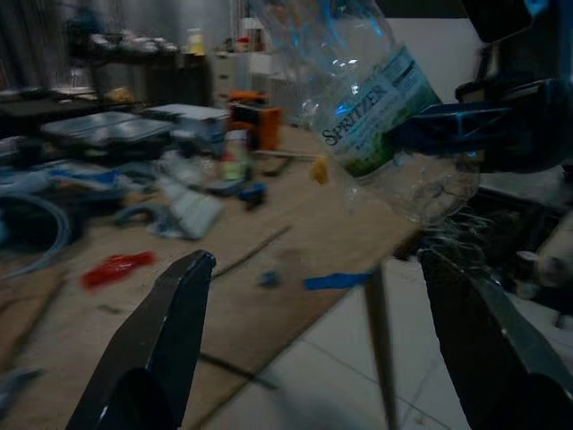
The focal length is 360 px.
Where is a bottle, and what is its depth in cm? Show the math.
Position in the image: (361, 84)
Endpoints: (315, 133), (415, 64)
Apparent span = sqrt((415 - 315)^2 + (133 - 64)^2) = 121 px
Physical span: about 7.2 cm
Depth = focal length * physical span / apparent span = 360 * 7.2 / 121 = 21.4 cm
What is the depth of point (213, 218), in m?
0.460
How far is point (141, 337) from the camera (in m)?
0.071
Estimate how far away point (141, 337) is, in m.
0.071
